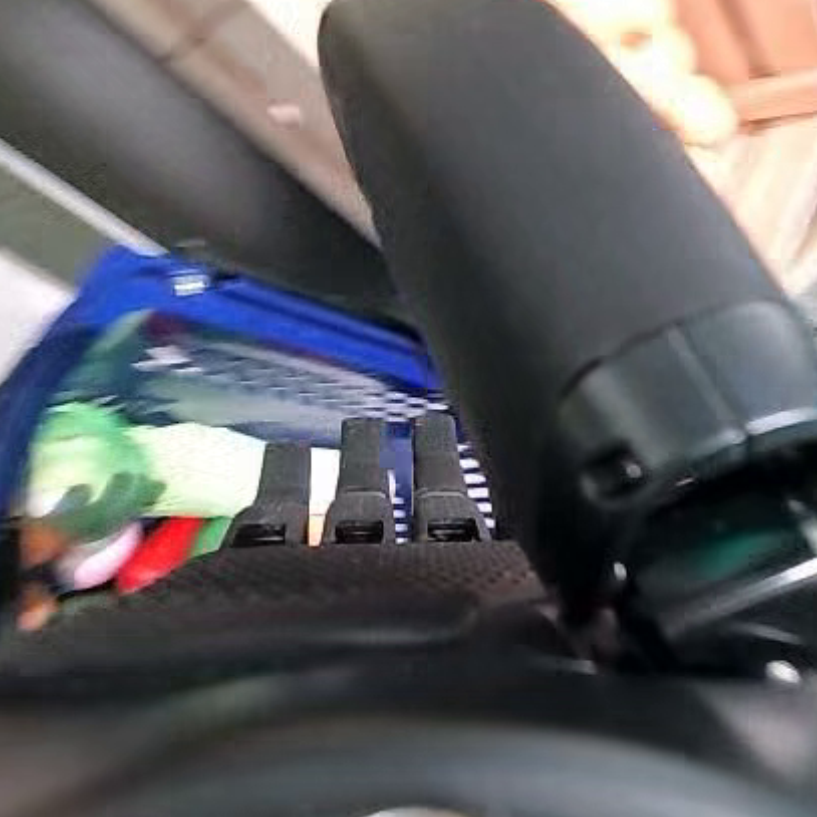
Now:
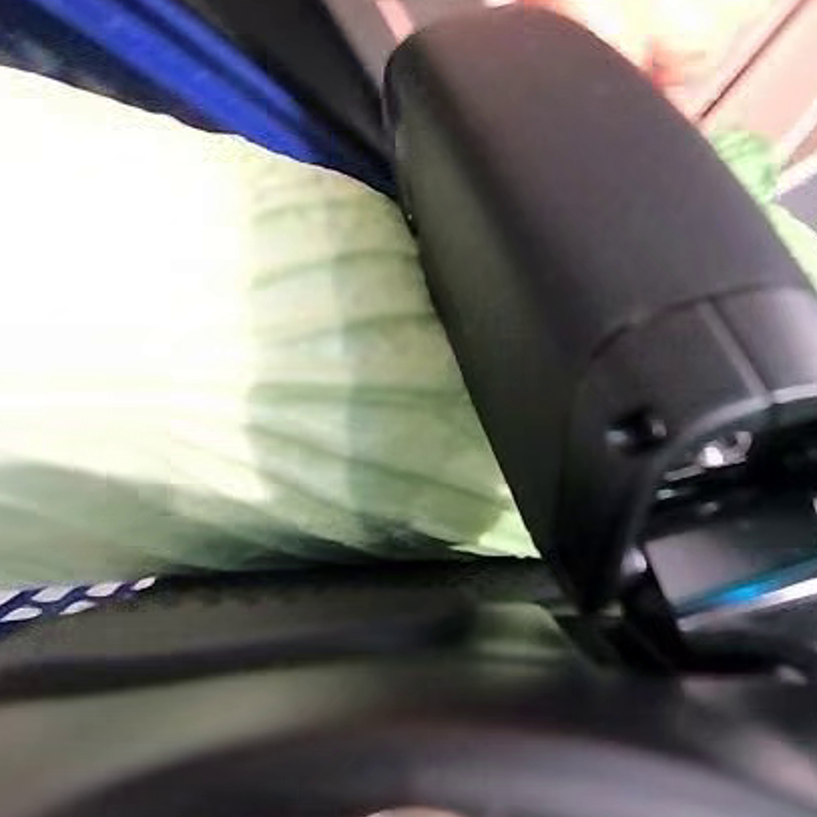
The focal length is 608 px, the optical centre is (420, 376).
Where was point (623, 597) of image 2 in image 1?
on the gripper
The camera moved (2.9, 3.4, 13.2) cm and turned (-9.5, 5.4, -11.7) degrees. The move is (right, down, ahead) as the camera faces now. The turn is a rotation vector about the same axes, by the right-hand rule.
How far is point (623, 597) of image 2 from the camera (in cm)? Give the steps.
In image 1: it moves with the camera, so can't triangulate
Estimated depth ~ 6.2 cm
